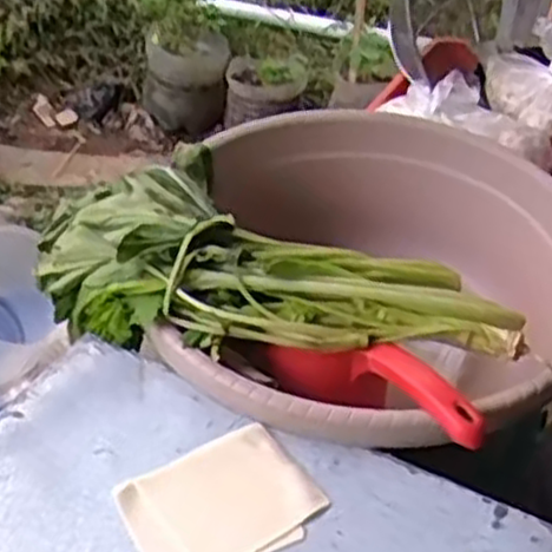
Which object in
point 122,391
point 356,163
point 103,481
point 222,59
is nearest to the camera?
point 103,481

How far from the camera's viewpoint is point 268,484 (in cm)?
60.7

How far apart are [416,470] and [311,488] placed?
0.079 meters

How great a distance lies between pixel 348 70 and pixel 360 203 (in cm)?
144.3

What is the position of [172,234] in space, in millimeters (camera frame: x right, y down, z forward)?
(-82, -33, 717)

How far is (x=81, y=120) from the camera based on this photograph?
8.408 ft

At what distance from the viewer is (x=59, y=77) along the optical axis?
2611 millimetres

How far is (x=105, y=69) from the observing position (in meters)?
2.612

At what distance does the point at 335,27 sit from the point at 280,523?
2.019m

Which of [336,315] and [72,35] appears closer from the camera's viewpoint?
[336,315]

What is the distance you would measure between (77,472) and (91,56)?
215.2 cm

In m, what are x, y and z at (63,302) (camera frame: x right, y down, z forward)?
(-0.175, 0.023, 0.747)

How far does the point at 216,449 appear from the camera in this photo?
0.628 metres

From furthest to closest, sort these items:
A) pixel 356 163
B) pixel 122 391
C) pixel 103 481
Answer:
pixel 356 163 > pixel 122 391 > pixel 103 481

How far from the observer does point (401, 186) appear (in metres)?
0.936

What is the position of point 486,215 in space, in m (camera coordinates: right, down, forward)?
(0.221, -0.064, 0.893)

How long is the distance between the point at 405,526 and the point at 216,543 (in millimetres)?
129

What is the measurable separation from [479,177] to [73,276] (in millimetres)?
414

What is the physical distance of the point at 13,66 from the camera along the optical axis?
2561 mm

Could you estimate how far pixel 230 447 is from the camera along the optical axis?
62.9 centimetres

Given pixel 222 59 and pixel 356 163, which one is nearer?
pixel 356 163

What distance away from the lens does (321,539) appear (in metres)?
0.578

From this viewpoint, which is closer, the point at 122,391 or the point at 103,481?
the point at 103,481
